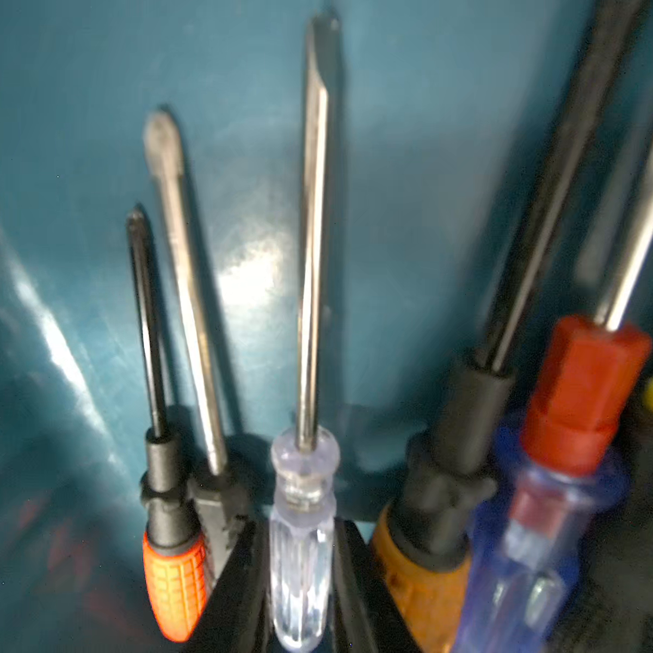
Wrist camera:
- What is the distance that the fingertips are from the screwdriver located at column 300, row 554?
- 0.4cm
